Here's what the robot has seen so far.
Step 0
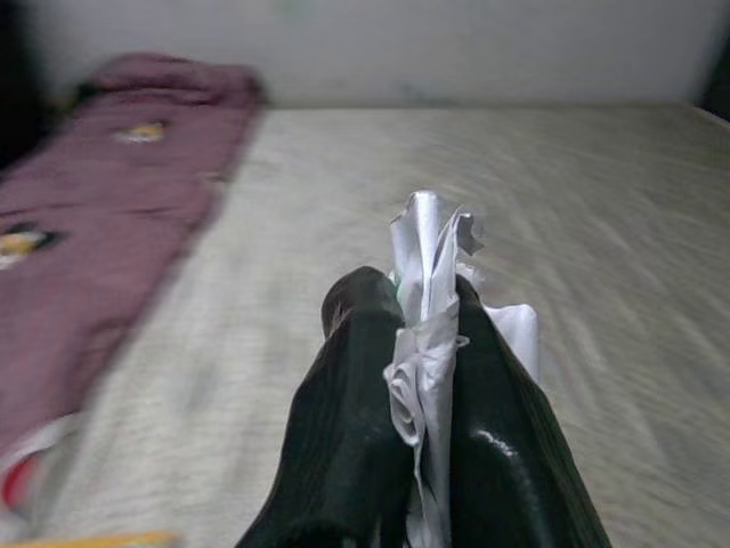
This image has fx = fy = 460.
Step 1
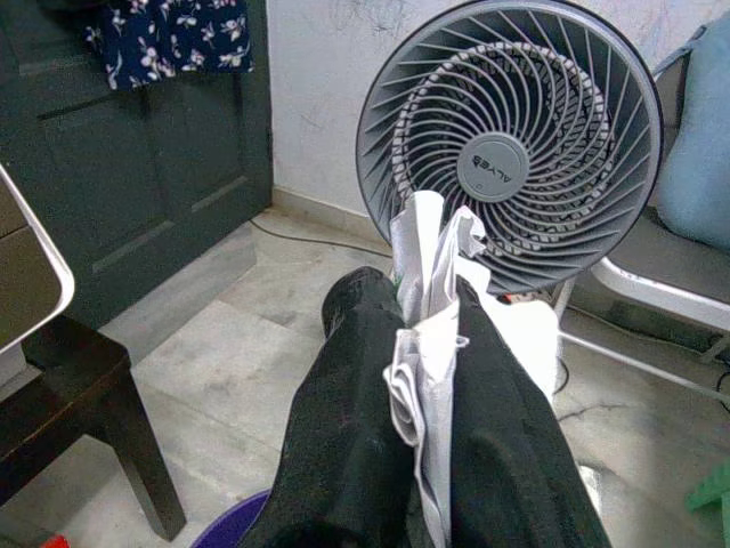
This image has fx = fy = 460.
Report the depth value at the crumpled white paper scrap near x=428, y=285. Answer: About 3.3 inches.
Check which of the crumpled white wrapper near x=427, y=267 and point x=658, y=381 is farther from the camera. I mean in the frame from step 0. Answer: It's point x=658, y=381.
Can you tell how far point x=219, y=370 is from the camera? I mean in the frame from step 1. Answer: The camera is 40.1 inches from point x=219, y=370.
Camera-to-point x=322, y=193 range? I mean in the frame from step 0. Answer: About 34.9 inches from the camera.
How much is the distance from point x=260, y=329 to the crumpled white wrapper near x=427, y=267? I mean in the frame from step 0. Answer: My estimate is 21.3 inches.
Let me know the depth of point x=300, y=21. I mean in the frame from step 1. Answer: Maybe 47.8 inches.
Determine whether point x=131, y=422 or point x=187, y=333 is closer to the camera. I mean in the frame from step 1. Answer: Going with point x=131, y=422.
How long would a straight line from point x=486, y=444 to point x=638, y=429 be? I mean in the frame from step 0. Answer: Best guess: 20.5 inches.
